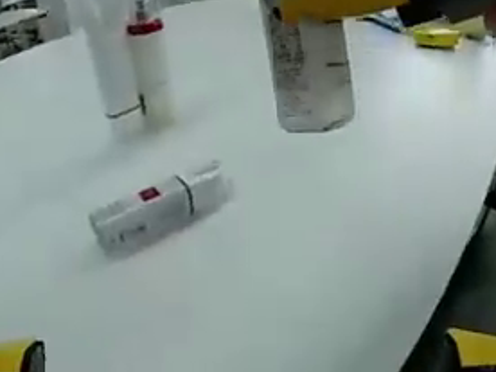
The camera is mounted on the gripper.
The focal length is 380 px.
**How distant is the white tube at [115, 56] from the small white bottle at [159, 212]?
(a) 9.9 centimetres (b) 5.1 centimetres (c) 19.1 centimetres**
c

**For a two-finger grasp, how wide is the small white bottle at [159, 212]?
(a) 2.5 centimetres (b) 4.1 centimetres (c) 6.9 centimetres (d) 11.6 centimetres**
b

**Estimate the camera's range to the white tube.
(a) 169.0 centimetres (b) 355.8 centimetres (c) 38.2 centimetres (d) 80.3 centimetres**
c

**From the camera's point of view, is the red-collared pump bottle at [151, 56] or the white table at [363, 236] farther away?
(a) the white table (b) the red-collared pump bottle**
b

